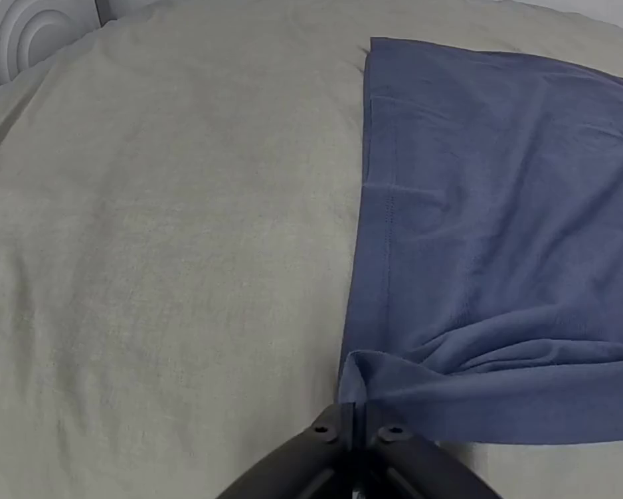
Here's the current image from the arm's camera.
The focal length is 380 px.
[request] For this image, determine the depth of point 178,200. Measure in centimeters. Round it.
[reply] It's 25 cm away.
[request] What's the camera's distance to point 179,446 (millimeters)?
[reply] Approximately 142 mm.
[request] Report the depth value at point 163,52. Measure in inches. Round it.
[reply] Somewhere near 20 in.
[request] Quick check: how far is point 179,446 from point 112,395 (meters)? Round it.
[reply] It's about 0.04 m.
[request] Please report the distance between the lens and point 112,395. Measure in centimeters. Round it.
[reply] 16 cm, roughly.
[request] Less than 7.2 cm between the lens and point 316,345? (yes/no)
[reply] no
